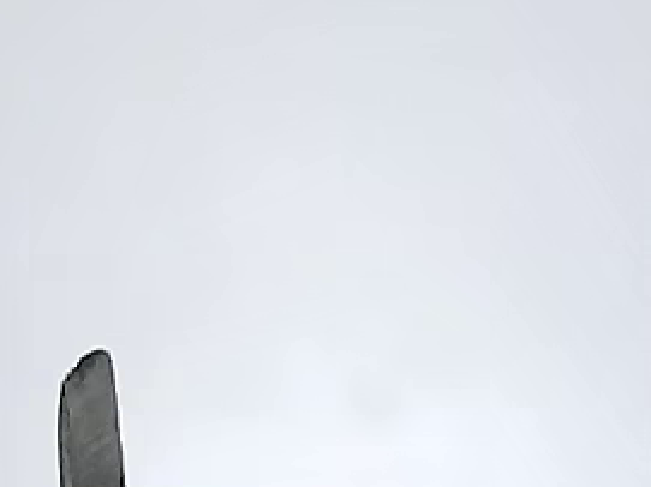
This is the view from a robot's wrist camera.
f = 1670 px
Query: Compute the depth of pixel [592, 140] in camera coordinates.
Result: It's roughly 31.7 centimeters from the lens.
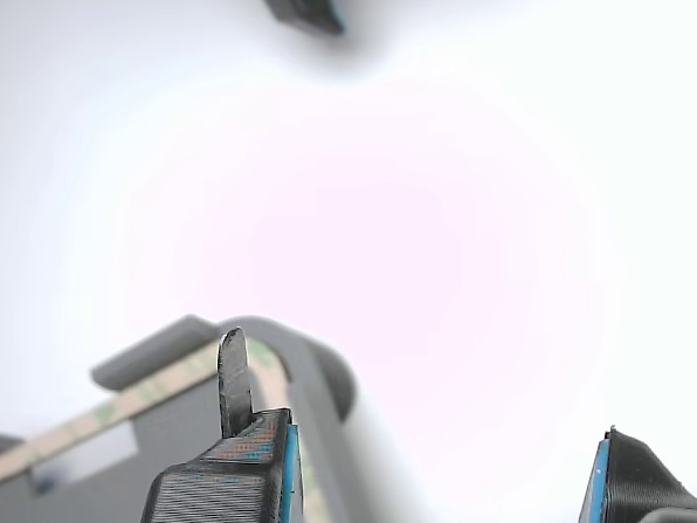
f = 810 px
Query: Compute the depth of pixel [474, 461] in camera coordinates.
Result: It's roughly 32.3 centimeters from the lens.
